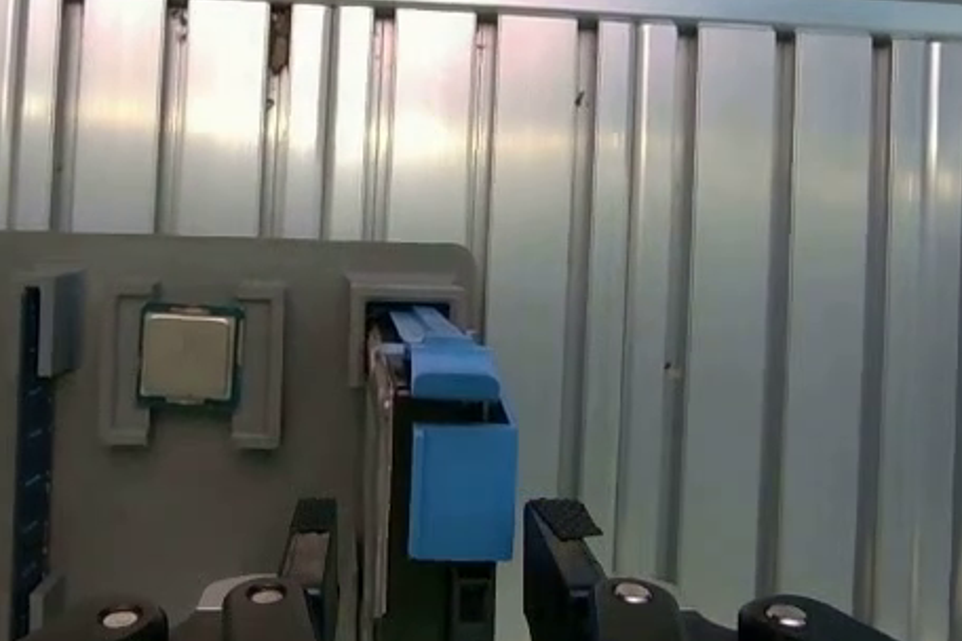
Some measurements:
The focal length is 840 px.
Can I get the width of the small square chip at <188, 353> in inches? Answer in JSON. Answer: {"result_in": 1.4}
